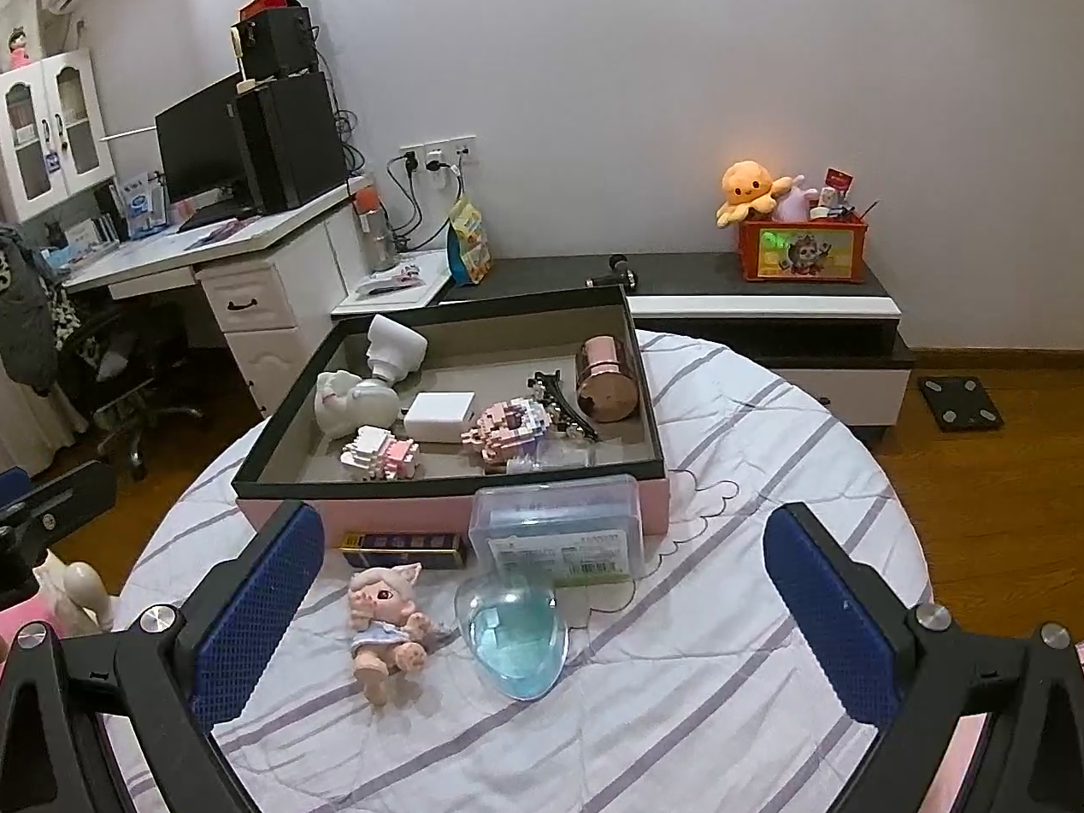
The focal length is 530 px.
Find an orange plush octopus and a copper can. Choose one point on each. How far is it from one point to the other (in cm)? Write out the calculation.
Orange plush octopus: pixel (747, 186), depth: about 116.8 cm
Copper can: pixel (604, 386), depth: about 37.6 cm
Offset across the image: about 63.3 cm
Depth offset = 116.8 - 37.6 = 79.2 cm
Straight-line distance = sqrt(offset across the image^2 + depth offset^2) = sqrt(63.3^2 + 79.2^2) = 101.4 cm
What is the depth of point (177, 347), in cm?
169.6
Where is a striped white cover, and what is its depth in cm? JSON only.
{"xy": [695, 742], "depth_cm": 18.5}
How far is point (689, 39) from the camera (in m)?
1.155
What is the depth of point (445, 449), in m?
0.391
